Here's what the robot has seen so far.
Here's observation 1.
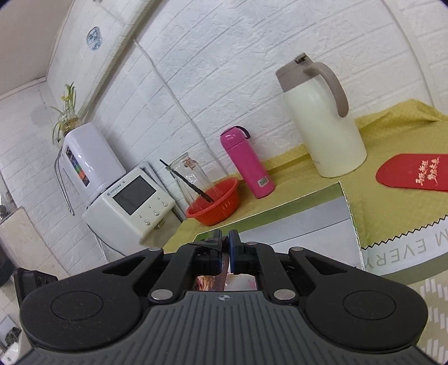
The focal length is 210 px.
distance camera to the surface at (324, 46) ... 38 centimeters
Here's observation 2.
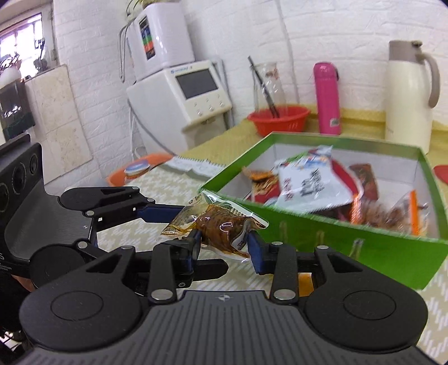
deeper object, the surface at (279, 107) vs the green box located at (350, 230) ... the surface at (279, 107)
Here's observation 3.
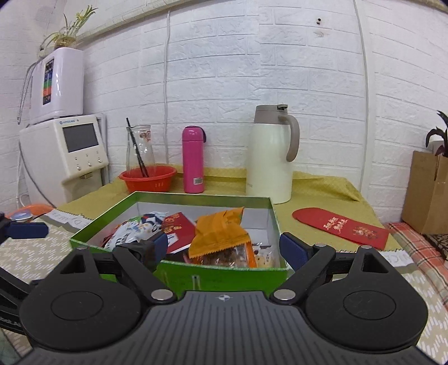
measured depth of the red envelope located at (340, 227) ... 39 centimeters
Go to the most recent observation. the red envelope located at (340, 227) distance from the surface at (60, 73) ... 99 centimeters
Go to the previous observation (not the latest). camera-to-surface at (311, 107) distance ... 58 centimeters
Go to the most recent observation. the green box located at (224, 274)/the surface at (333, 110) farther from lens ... the surface at (333, 110)
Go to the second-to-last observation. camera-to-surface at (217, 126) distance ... 82 centimeters
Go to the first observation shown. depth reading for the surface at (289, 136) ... 54 centimeters
